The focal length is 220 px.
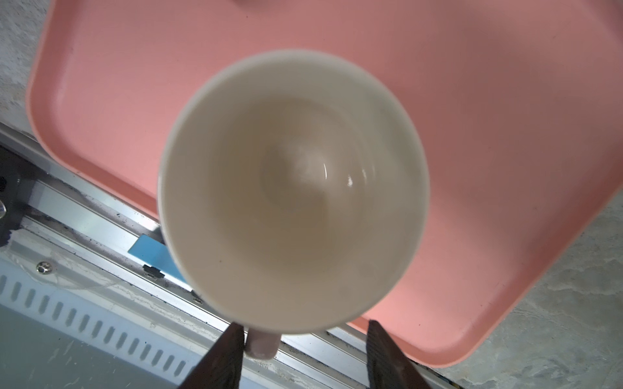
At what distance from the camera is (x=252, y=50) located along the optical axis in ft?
0.48

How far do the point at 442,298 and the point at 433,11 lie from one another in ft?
0.68

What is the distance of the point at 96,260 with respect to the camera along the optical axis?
178mm

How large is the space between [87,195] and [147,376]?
0.16 meters

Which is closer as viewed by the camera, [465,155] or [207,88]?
[207,88]

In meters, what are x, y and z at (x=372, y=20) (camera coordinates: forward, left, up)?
(0.143, -0.048, 0.116)

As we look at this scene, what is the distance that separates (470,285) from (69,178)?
335mm

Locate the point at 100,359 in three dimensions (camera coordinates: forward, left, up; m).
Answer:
(0.198, 0.182, -0.128)

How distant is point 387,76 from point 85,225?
24.9cm

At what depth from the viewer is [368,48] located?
147 mm

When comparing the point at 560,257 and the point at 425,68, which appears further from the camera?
the point at 560,257

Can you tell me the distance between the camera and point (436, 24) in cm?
14.5

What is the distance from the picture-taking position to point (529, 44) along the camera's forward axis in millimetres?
149

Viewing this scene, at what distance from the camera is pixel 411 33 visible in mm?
146

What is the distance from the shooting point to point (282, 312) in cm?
8.0

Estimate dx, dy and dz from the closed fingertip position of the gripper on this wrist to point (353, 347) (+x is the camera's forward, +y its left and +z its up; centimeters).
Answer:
(11.4, -5.2, -7.3)

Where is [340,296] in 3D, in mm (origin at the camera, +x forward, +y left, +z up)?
(82, -15, -31)

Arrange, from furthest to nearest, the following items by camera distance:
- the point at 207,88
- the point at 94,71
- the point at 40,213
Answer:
the point at 40,213 > the point at 94,71 > the point at 207,88

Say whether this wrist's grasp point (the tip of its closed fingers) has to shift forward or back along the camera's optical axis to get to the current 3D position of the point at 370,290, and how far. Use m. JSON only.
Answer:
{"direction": "back", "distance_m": 0.018}

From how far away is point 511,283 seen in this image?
0.19 meters

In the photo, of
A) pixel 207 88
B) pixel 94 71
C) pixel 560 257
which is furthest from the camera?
pixel 560 257

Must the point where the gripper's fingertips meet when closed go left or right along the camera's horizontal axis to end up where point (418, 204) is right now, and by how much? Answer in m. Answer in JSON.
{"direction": "right", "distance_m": 0.037}

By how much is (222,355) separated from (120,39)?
0.609 feet

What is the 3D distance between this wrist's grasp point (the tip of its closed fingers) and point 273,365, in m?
0.14

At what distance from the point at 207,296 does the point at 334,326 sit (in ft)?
0.14

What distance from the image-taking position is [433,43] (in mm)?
147

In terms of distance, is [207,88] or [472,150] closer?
[207,88]
